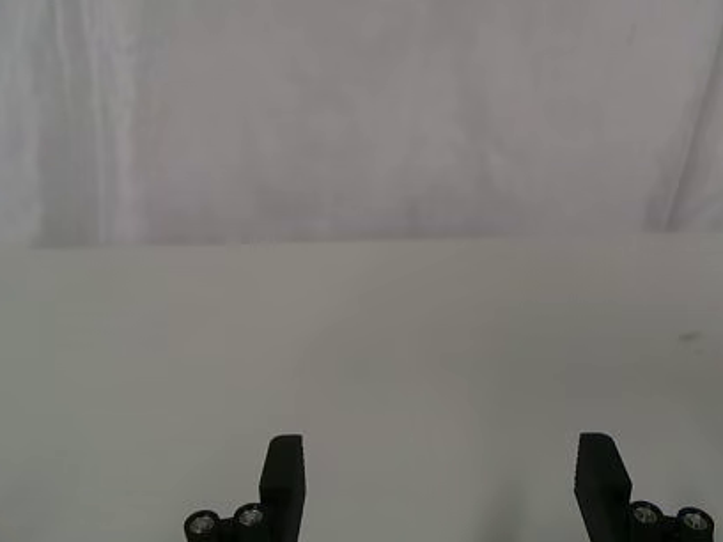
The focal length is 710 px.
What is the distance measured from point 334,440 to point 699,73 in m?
0.430

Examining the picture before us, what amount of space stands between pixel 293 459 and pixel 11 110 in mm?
475

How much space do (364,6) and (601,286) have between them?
27.2 centimetres

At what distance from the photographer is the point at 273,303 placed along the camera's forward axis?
0.487 metres

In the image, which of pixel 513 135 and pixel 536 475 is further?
pixel 513 135

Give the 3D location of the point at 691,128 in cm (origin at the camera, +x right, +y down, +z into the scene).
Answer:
(28.7, -12.3, 58.6)

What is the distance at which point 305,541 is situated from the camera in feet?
1.062

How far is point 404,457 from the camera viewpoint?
14.31 inches

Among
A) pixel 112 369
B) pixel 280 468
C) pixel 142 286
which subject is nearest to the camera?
pixel 280 468

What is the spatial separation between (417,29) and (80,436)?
36.3 cm

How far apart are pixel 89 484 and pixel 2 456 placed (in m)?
0.053

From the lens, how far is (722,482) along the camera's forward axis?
1.129 feet

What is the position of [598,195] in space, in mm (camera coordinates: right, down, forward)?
(211, -67, 614)

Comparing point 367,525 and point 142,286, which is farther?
point 142,286

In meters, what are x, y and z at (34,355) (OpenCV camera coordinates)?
(-0.198, 0.050, 0.442)

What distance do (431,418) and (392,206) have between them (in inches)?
10.23

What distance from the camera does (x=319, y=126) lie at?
22.29 inches

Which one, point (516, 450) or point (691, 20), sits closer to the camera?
point (516, 450)

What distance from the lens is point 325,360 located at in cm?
43.3

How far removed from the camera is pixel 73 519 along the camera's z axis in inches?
13.21

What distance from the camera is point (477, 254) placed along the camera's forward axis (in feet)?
1.787

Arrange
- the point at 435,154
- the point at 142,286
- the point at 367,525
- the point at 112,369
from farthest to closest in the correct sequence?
the point at 435,154 > the point at 142,286 > the point at 112,369 > the point at 367,525

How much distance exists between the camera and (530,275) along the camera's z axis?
517 mm
